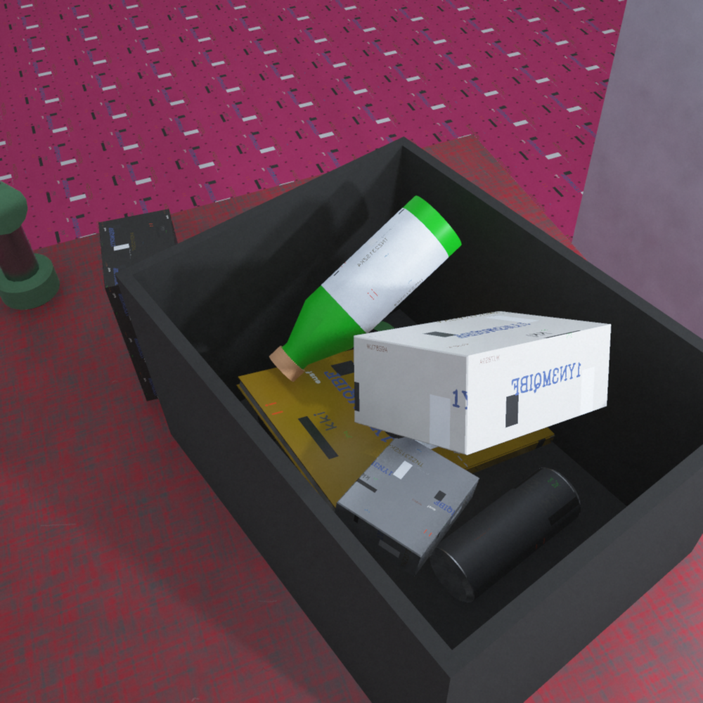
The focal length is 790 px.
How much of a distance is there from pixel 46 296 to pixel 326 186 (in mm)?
404

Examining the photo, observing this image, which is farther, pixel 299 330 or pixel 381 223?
pixel 381 223

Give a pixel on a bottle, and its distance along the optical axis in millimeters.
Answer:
(368, 286), 636 millimeters

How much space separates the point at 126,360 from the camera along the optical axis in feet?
2.826

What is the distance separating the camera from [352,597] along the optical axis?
0.501 metres

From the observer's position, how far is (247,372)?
0.793 m

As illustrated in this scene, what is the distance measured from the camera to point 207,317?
27.93 inches

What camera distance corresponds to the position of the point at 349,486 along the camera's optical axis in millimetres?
596

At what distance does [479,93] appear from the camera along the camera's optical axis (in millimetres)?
2431

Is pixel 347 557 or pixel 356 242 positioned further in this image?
pixel 356 242

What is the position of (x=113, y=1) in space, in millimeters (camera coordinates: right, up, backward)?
(-891, 1312, -2946)

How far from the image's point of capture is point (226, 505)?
0.730 metres

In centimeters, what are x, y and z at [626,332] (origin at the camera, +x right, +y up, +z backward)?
(21.2, 1.5, -60.7)

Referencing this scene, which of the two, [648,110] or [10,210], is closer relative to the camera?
[10,210]

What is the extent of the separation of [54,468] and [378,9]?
2.486 m

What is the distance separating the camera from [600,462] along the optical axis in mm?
719

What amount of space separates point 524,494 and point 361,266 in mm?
239

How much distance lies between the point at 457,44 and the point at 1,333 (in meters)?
2.149
